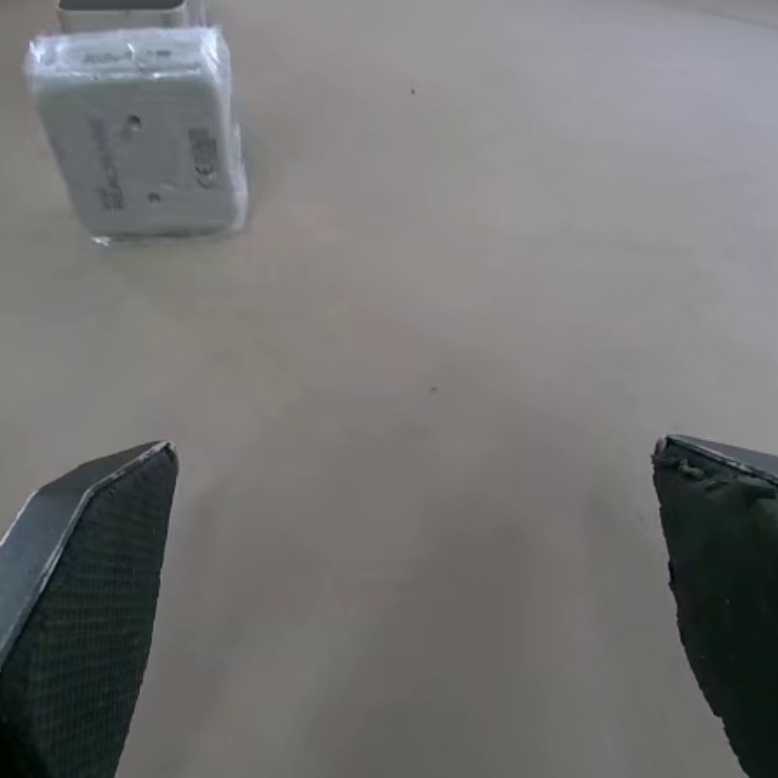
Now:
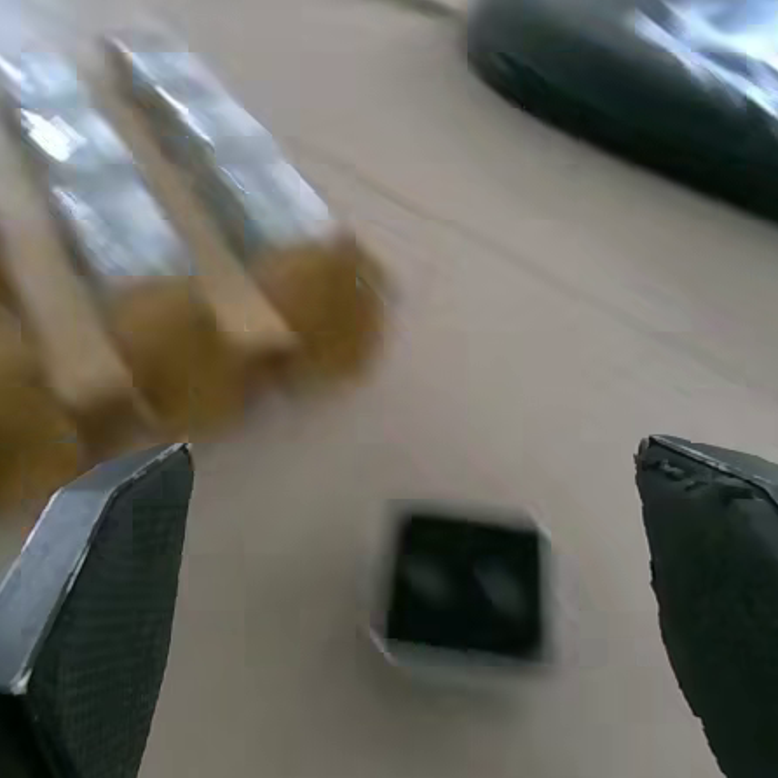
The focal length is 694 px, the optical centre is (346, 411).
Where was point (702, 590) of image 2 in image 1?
on the gripper
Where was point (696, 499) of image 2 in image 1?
on the gripper
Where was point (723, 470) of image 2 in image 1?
on the gripper
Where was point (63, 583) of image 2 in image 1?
on the gripper
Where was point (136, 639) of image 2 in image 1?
on the gripper
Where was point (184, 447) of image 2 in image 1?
on the gripper
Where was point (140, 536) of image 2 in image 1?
on the gripper
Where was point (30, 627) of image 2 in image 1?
on the gripper
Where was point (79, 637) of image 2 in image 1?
on the gripper
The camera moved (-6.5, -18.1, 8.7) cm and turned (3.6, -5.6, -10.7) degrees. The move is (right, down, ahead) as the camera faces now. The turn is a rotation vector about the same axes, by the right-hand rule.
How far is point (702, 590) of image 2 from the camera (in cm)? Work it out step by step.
Same point in image 1: it moves with the camera, so can't triangulate
Depth by eye ~ 8.1 cm
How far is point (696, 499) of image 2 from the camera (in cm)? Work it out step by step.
Same point in image 1: it moves with the camera, so can't triangulate
Depth by eye ~ 8.3 cm
